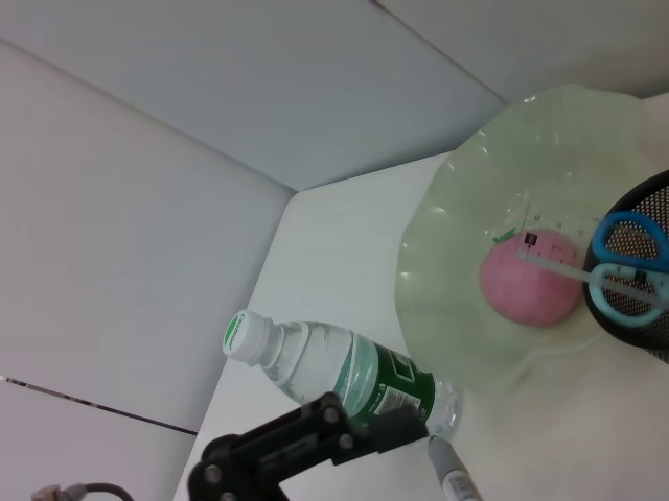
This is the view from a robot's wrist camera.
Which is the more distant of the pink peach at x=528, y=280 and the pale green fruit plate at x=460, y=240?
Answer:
the pale green fruit plate
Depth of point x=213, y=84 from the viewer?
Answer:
66 cm
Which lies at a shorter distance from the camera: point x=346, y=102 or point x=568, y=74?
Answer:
point x=568, y=74
